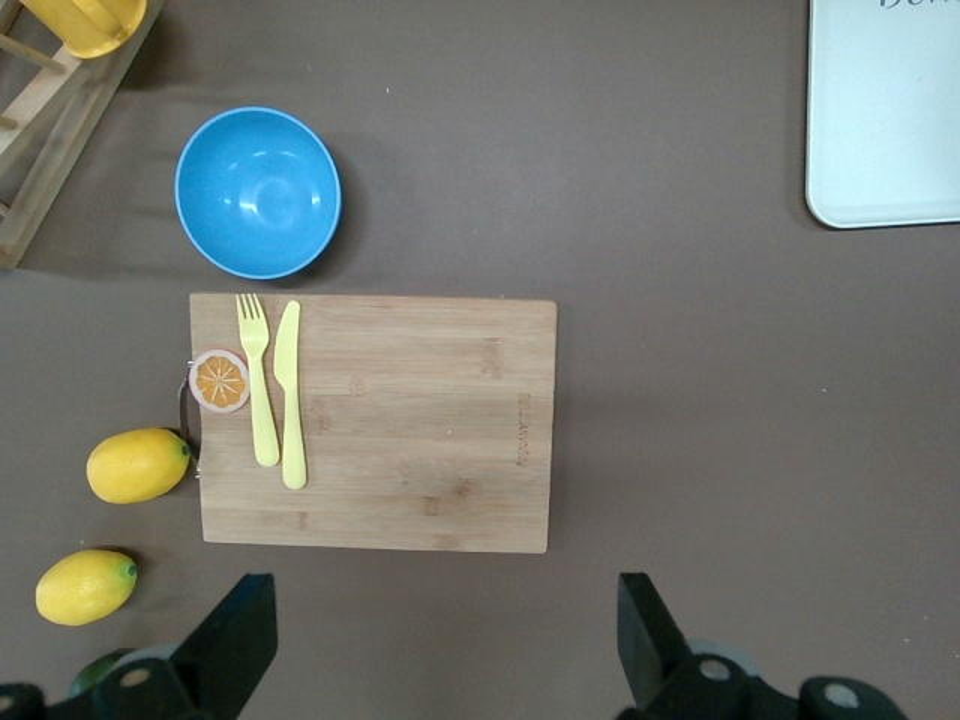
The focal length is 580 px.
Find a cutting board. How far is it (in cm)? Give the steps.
Pixel: (398, 422)
Edges: (202, 415), (551, 427)
Apparent size = √((551 − 202)² + (427 − 415)²) = 349 px
True size ≈ 32.1 cm
Distance = focal length × true size / apparent size = 580 × 32.1 / 349 = 53.3 cm
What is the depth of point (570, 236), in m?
0.515
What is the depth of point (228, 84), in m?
0.502
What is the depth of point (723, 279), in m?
0.518
